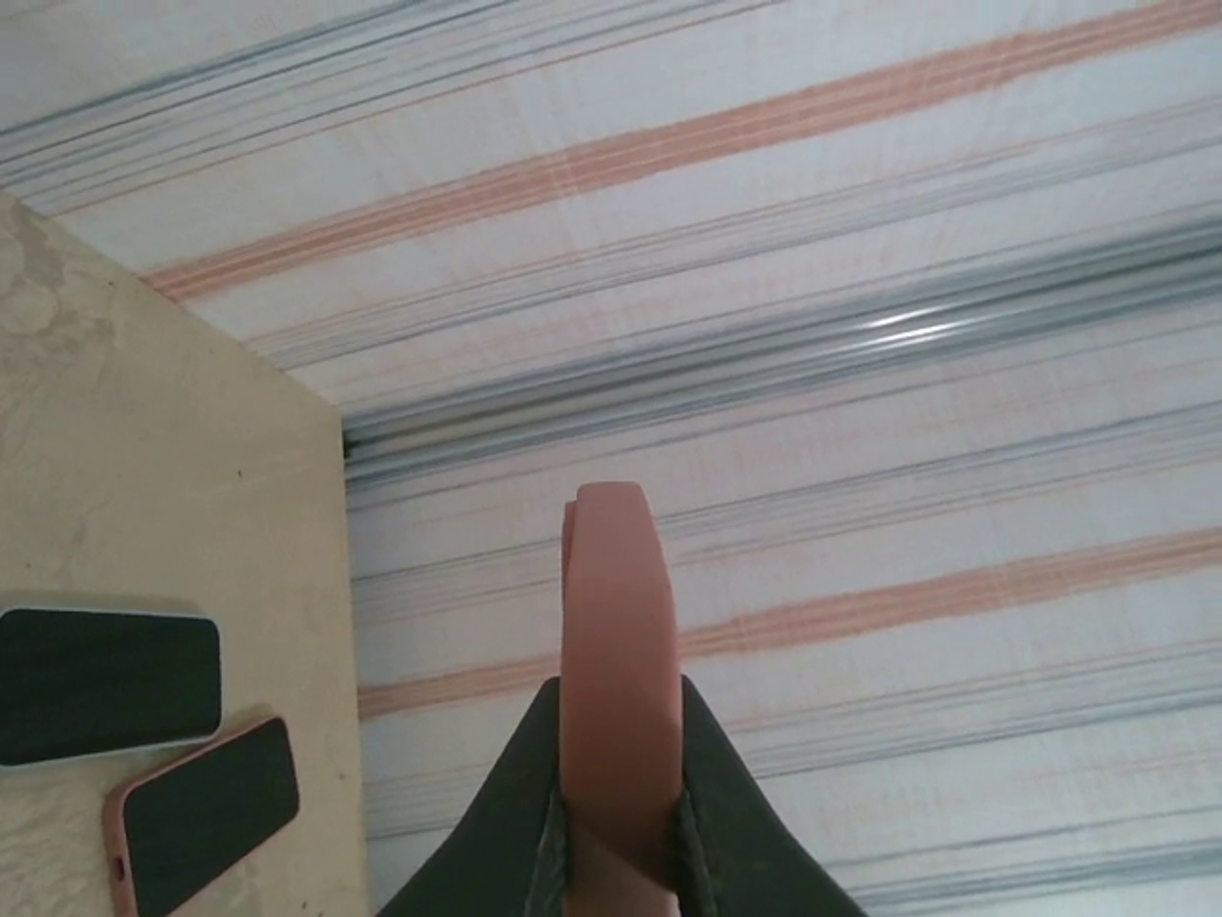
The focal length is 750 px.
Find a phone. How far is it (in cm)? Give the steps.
Position in the image: (96, 682)
Endpoints: (110, 612), (110, 751)
Size in pixels = 751 - 612 = 139 px
Actual size ≈ 7.1 cm
Distance = focal length * actual size / size in pixels = 750 * 7.1 / 139 = 38.3 cm
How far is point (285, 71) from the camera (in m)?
0.36
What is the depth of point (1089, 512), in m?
0.65
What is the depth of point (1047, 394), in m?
0.68
